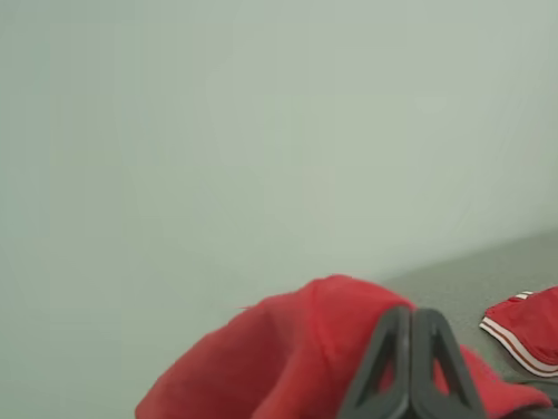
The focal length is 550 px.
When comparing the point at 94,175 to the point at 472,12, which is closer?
the point at 94,175

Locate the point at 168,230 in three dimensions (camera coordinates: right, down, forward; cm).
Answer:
(-9.9, 2.1, 54.6)

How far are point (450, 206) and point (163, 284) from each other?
1.418 feet

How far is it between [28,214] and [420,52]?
1.431 ft

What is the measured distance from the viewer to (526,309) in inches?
20.08

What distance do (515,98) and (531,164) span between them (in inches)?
5.77

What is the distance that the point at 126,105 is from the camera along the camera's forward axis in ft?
1.605

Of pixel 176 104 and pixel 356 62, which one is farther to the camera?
pixel 356 62

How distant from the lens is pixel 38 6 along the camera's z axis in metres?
0.434

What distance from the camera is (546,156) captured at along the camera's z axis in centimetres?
88.6

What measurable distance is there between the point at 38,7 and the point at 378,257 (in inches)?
18.20

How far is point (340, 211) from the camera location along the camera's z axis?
2.172 feet

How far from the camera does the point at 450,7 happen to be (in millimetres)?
643

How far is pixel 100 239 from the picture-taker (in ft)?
1.688

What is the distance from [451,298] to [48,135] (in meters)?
0.428

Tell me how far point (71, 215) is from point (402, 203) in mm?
399

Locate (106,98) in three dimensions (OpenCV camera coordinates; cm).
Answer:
(-12.9, -8.3, 47.8)

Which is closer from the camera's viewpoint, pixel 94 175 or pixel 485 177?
pixel 94 175

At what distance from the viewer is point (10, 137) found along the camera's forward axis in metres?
0.451

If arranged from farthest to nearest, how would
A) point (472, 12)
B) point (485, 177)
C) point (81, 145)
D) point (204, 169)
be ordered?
point (485, 177)
point (472, 12)
point (204, 169)
point (81, 145)

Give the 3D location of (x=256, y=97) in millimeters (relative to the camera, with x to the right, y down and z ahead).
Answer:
(-17, -103, 550)

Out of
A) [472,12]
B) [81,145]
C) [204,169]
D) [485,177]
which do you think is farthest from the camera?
[485,177]

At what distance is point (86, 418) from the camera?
566 mm
